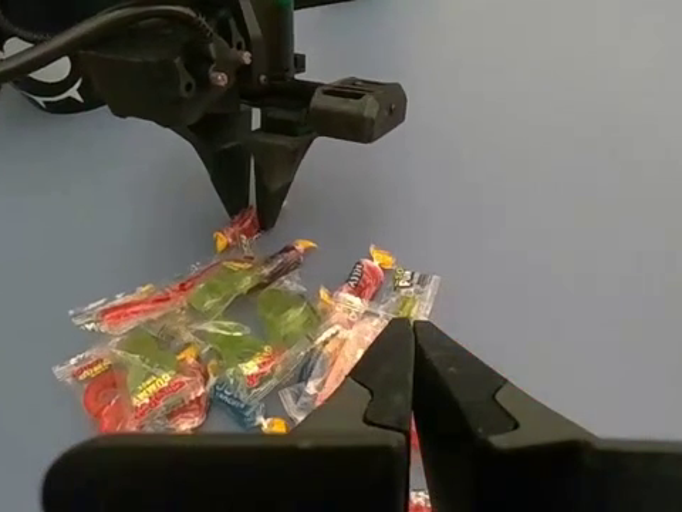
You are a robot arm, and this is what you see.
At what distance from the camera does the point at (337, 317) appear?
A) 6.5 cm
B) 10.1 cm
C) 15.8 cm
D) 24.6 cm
D) 24.6 cm
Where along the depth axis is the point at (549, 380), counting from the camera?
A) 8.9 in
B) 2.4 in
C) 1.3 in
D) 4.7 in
A) 8.9 in
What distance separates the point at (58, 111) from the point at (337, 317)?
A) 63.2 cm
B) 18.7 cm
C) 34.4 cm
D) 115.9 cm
C) 34.4 cm
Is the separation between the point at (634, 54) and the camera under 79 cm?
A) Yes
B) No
A) Yes
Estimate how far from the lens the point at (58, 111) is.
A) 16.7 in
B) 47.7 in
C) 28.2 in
A) 16.7 in
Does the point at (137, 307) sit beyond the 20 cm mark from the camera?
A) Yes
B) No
A) Yes
